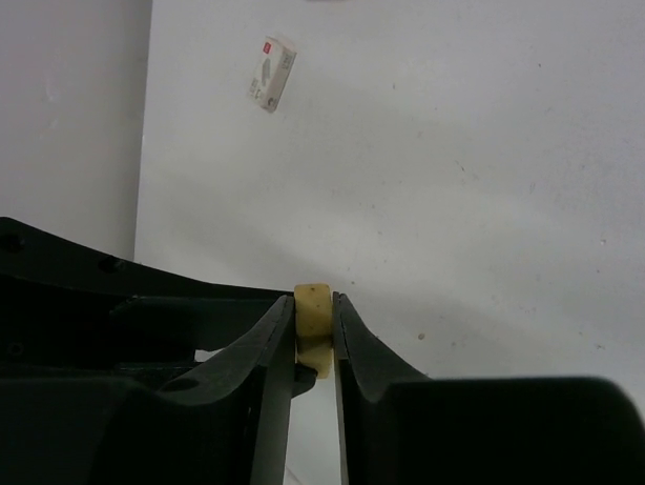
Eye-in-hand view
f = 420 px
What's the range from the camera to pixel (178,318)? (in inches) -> The camera is 6.5 inches from pixel (178,318).
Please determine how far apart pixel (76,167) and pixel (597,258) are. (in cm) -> Roughly 67.1 centimetres in a straight line.
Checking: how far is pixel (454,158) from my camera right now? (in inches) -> I'd say 10.1 inches.
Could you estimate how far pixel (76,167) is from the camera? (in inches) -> I'd estimate 24.6 inches.
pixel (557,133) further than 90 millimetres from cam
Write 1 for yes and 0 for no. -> 1
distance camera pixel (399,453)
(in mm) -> Estimated at 31 millimetres.
